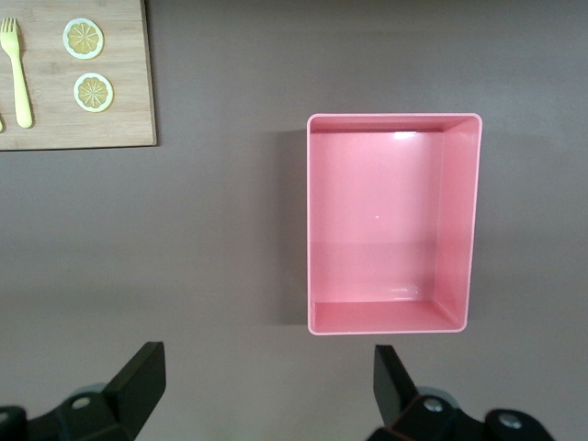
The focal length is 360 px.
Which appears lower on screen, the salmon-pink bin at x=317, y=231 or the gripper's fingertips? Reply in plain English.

In the image, the gripper's fingertips appear lower than the salmon-pink bin at x=317, y=231.

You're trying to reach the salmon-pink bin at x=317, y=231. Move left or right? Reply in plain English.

Should be right.

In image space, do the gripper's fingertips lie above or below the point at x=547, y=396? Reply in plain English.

In the image, the gripper's fingertips are above the point at x=547, y=396.

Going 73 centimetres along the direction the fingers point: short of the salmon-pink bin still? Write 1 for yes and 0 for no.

0

